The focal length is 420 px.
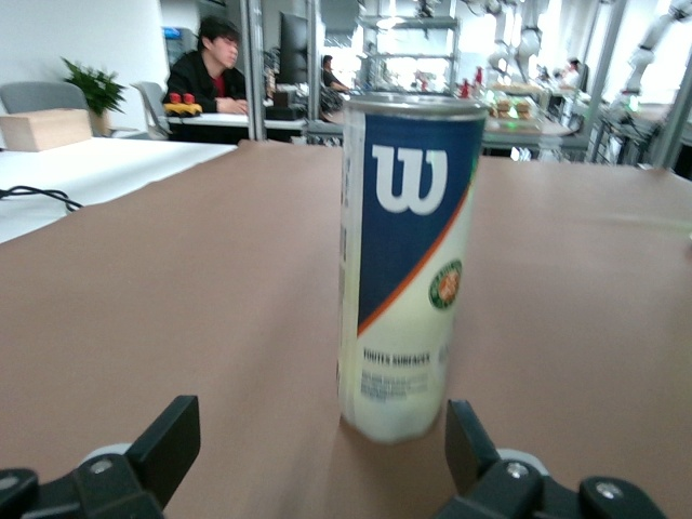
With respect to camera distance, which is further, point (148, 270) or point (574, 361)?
point (148, 270)

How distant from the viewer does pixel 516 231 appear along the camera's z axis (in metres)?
0.655

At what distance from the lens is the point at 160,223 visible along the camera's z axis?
0.646 m

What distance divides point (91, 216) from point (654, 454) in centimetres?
76.0

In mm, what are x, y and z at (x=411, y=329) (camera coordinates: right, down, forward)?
(34, 36, 231)

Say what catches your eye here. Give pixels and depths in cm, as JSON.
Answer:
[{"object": "can", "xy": [404, 261], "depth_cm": 21.2}]

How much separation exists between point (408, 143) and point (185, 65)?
2415mm

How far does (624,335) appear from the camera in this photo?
400mm

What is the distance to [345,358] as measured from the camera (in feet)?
0.869

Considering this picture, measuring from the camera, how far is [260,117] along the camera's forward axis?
126.8cm

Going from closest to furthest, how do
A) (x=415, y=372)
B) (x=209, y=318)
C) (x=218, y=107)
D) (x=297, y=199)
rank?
1. (x=415, y=372)
2. (x=209, y=318)
3. (x=297, y=199)
4. (x=218, y=107)

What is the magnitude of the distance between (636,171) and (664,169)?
112 millimetres

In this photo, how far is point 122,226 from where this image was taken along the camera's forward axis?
2.073ft

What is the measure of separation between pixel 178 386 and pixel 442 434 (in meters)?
0.200

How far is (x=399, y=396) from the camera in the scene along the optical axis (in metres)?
0.255

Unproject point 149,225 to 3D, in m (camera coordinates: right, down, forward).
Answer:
(-0.304, -0.059, 0.635)

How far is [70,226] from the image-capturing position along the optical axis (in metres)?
0.626

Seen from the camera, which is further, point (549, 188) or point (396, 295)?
point (549, 188)
